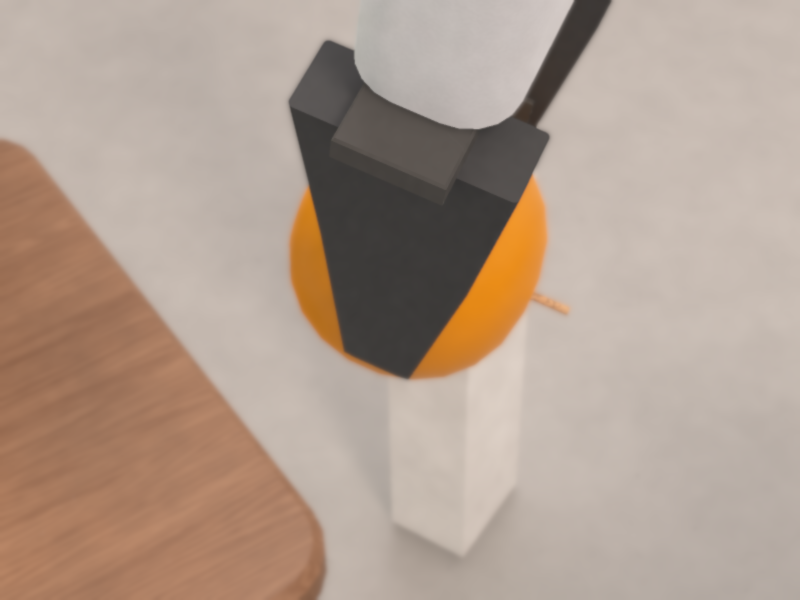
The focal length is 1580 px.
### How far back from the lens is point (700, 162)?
Approximately 66 inches

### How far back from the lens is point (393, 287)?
Approximately 13 inches

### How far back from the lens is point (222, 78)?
Approximately 70 inches

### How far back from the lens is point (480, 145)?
Approximately 11 inches

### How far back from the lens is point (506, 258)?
Approximately 15 inches

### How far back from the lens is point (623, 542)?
Approximately 53 inches

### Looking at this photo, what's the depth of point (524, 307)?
Approximately 15 inches

